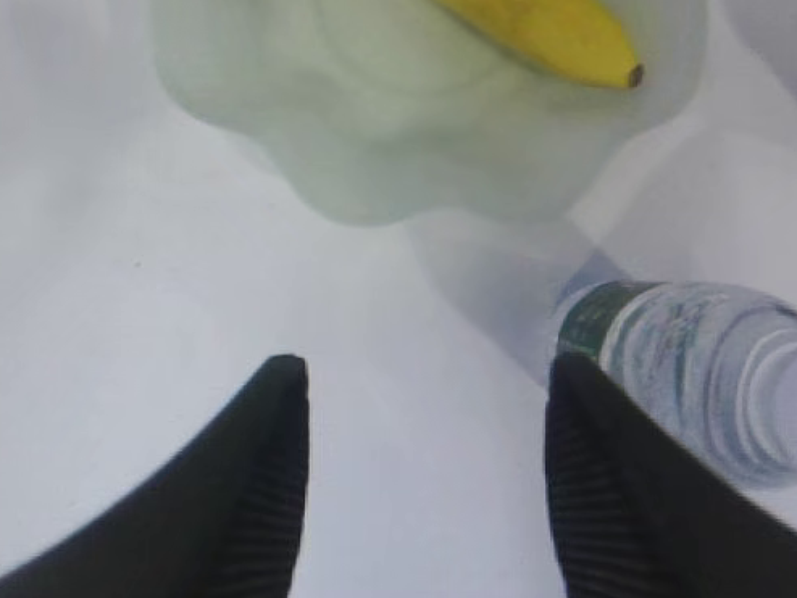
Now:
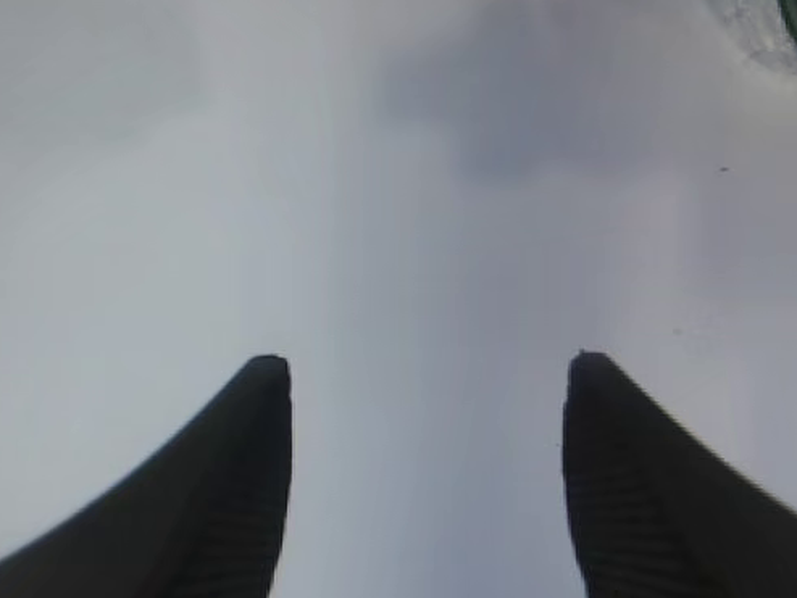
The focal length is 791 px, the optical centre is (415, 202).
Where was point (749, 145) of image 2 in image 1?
hidden
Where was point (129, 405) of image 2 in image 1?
out of view
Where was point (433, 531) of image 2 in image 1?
out of view
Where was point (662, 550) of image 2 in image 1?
on the gripper
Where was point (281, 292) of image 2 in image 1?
out of view
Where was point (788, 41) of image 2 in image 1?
hidden
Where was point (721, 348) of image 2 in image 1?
out of view
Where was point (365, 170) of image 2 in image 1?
hidden
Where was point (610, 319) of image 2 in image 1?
out of view
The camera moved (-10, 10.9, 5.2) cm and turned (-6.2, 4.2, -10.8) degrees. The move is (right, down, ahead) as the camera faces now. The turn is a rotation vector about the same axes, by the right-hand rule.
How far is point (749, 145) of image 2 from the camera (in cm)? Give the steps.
Same point in image 1: hidden, so can't triangulate
Depth ≈ 29.4 cm
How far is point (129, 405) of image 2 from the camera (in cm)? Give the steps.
Same point in image 1: out of view, so can't triangulate
Depth ≈ 26.3 cm
